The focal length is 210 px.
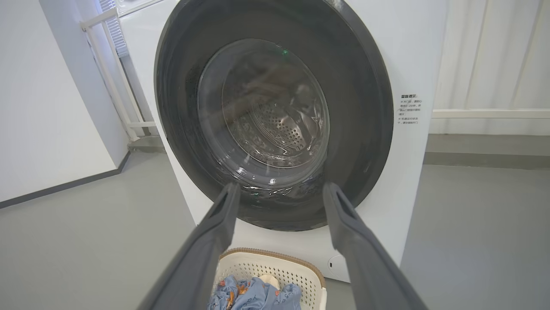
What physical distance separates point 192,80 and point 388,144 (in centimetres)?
35.8

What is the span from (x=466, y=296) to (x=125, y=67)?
194.5 cm

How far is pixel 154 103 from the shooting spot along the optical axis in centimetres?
47.9

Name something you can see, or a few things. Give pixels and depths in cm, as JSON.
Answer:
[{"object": "door", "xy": [356, 107], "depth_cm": 28.8}, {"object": "white wall", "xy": [52, 107], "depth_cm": 111.9}]

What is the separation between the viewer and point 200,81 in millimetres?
412

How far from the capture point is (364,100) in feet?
0.91

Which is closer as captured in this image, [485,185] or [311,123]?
[311,123]

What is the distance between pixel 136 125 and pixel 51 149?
1.661 feet

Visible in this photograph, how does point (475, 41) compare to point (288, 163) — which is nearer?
point (288, 163)

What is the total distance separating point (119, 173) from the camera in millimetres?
1364

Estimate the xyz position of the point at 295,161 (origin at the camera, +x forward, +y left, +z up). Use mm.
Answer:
(443, -50, -16)

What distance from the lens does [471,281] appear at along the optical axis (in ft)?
1.59

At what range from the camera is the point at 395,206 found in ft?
1.22

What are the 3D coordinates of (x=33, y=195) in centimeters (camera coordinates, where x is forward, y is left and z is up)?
(122.3, 145.1, -25.8)

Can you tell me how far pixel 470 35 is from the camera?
76.2 cm

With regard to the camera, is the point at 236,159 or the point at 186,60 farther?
the point at 236,159

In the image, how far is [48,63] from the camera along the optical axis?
1045mm

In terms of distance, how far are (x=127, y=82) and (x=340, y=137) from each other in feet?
5.33
